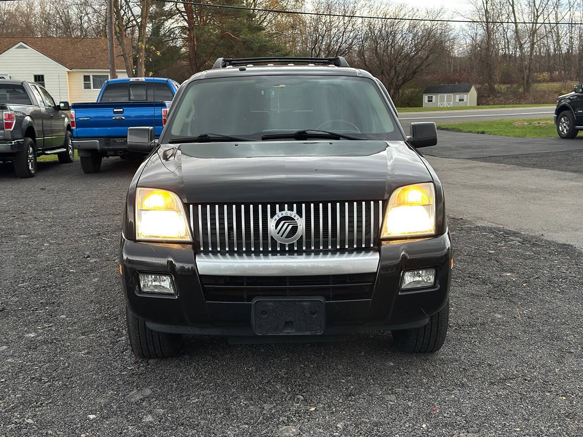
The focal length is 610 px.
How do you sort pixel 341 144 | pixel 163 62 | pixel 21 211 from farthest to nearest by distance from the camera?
pixel 163 62 > pixel 21 211 > pixel 341 144

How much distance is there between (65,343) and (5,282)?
1.70m

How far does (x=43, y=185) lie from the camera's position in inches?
445

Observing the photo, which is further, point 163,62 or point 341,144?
point 163,62

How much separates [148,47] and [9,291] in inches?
1125

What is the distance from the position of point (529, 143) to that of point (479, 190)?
9.51 metres

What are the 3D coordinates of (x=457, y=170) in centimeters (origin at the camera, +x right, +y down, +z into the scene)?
(349, -100, 1277)

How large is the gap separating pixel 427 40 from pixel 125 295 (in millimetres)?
68107

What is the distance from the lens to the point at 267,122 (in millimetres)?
4293

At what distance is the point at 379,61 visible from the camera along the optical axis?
67.9m

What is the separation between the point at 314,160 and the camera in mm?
3361

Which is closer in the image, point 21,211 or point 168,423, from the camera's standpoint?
point 168,423

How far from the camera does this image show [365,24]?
2594 inches

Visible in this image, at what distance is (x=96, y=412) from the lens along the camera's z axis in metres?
2.95

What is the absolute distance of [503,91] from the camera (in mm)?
77812

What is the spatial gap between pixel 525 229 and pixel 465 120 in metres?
29.1

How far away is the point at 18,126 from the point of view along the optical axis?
11664 millimetres

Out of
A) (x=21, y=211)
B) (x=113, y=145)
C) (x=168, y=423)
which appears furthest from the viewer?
(x=113, y=145)

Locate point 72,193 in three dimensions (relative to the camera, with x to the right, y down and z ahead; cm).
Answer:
(-375, -43, 1037)

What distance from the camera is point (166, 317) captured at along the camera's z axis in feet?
10.1

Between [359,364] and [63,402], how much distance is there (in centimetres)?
161

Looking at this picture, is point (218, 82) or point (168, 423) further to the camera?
point (218, 82)

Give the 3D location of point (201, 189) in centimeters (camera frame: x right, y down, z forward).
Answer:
(-46, -15, 306)
